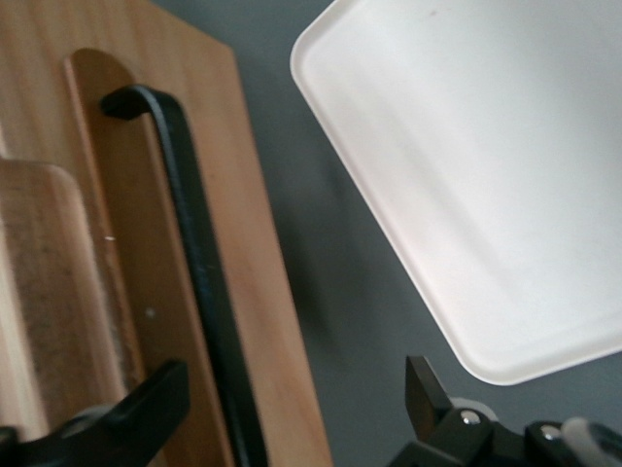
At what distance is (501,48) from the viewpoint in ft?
1.00

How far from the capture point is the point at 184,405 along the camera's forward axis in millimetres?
137

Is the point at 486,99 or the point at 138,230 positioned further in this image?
the point at 486,99

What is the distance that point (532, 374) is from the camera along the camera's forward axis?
1.058 ft

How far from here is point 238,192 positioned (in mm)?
196

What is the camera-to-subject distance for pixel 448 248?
13.47 inches

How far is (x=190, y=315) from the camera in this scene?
5.77 inches

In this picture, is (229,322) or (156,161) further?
(156,161)

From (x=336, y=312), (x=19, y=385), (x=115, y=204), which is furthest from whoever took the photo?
(x=336, y=312)

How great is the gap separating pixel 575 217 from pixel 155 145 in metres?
0.31

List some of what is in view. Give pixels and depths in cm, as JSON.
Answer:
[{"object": "handle", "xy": [199, 264], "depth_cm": 11.7}]

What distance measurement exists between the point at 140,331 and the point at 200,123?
0.10 meters

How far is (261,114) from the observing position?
1.360 feet

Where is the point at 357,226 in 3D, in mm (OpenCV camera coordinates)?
(42, -8, 381)

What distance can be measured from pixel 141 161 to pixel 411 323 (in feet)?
0.99

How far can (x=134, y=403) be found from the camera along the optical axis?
0.11 meters

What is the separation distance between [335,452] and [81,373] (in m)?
0.38

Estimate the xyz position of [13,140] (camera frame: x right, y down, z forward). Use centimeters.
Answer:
(-8.9, -2.7, 10.9)
